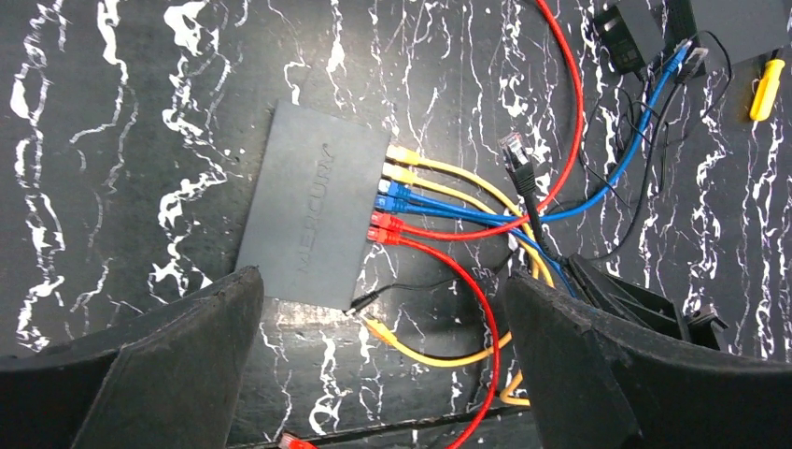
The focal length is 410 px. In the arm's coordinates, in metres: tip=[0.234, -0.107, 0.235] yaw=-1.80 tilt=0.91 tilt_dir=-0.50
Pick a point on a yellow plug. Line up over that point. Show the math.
Yellow plug: at (397, 153)
Where the gripper would land: (308, 246)
Offset right in the picture ≈ 0.080 m
Offset up in the picture ≈ 0.081 m
Picture right, in the arm's axes = (cos(yaw), sin(yaw)) = (cos(-1.80), sin(-1.80)) = (-0.227, -0.974)
Picture up, in the arm's axes = (-sin(yaw), cos(yaw)) = (0.974, -0.227)
Move = offset right · picture right + offset up · picture up = 0.080 · (-0.227, -0.974) + 0.081 · (0.974, -0.227) = (0.061, -0.096) m
New position = tip + move = (0.234, -0.107) + (0.061, -0.096) = (0.295, -0.203) m
Length of the move = √(0.061² + (-0.096)²) = 0.114 m
Lined up already (within 0.02 m)? 0.114 ≥ 0.02, so no
